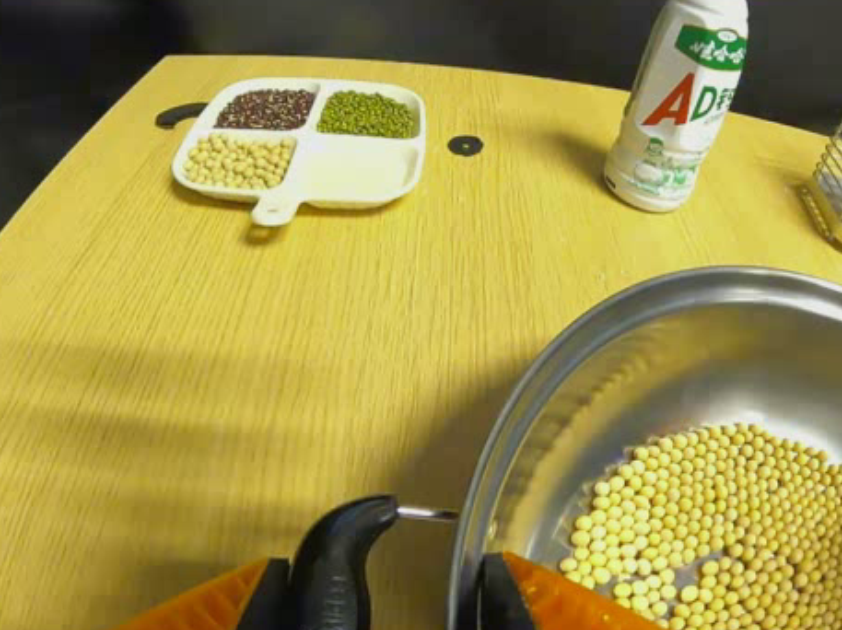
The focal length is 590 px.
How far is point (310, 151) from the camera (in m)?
0.36
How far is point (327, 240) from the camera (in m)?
0.32
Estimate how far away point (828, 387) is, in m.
0.21
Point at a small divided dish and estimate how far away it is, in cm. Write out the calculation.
Pixel: (349, 168)
Edge pixels: (175, 151), (424, 151)
Apparent size = 424 - 175 = 249 px
Real size ≈ 16.0 cm
Distance from the camera = focal length * real size / apparent size = 590 * 16.0 / 249 = 37.9 cm
